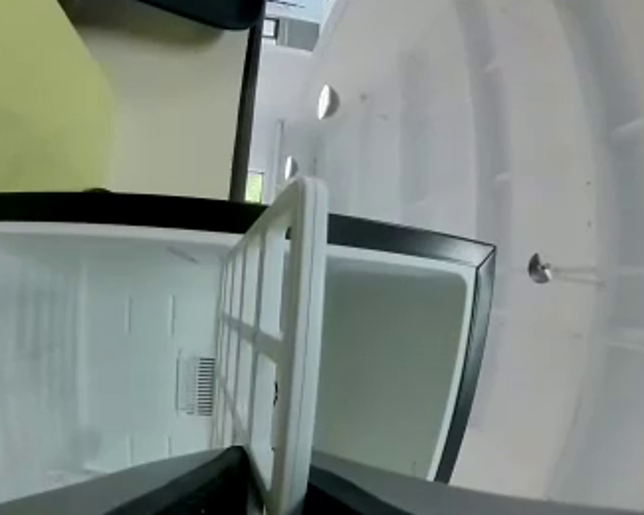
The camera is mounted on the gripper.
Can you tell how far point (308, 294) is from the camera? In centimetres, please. Roughly 8.1 centimeters.
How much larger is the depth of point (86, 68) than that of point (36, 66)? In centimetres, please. Roughly 11.2 centimeters.
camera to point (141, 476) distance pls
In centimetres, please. Roughly 6.3 centimeters.
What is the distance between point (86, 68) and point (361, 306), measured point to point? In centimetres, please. Roughly 55.6 centimeters.
